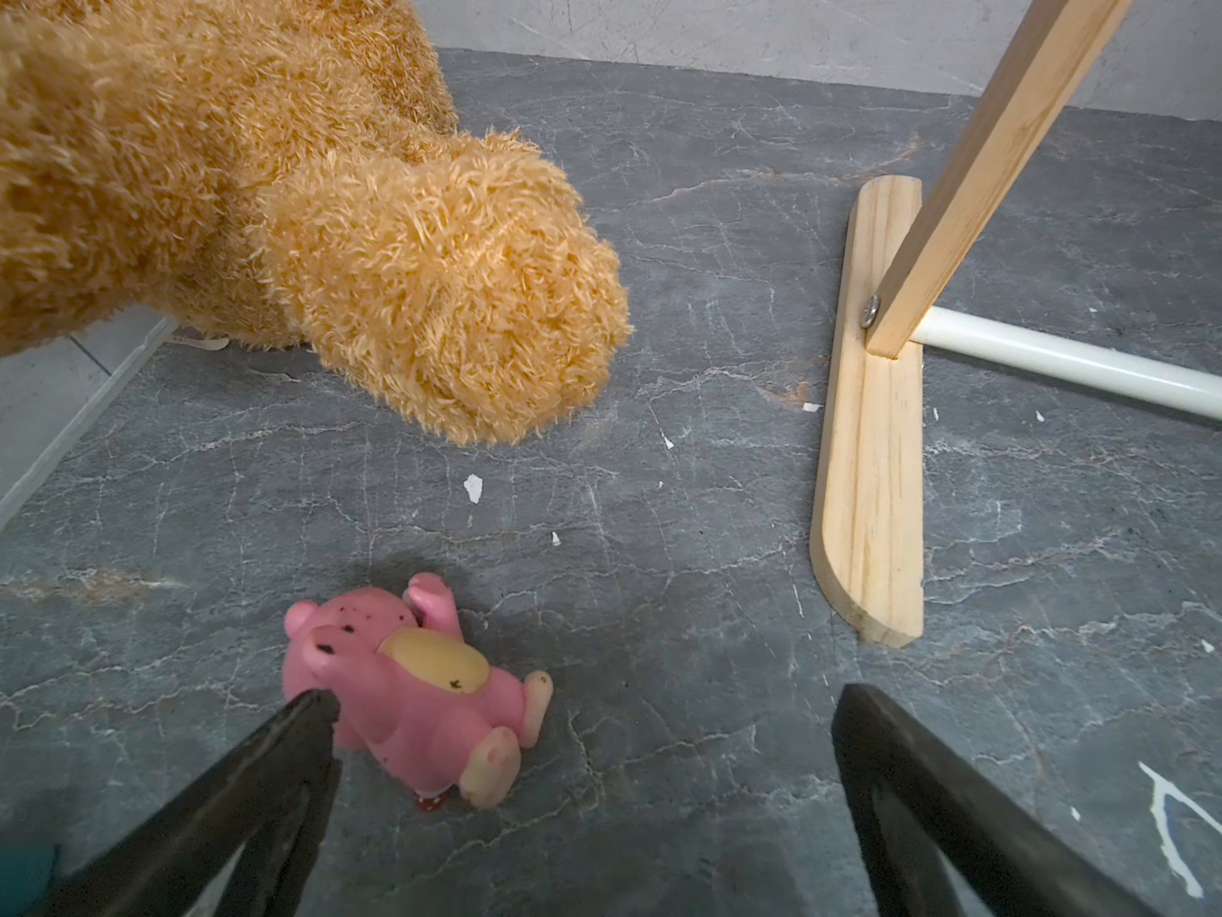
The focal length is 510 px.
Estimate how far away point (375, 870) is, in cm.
12.2
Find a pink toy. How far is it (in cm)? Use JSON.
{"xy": [444, 717], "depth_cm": 11.3}
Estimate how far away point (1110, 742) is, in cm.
13.7
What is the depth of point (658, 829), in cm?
12.7
